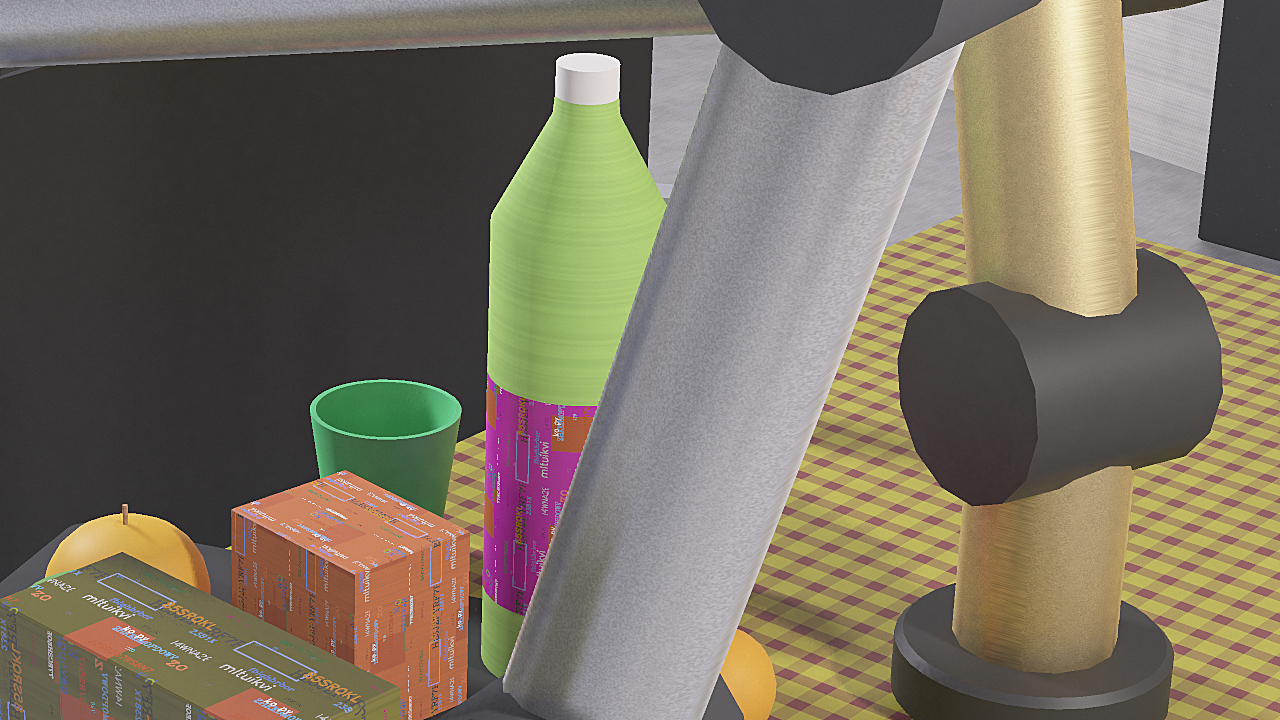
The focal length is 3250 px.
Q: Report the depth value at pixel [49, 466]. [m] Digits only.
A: 2.07
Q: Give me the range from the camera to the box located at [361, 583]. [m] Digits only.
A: 1.51
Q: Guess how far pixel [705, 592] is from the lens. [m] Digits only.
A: 1.11
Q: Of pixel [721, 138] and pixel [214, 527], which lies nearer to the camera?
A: pixel [721, 138]
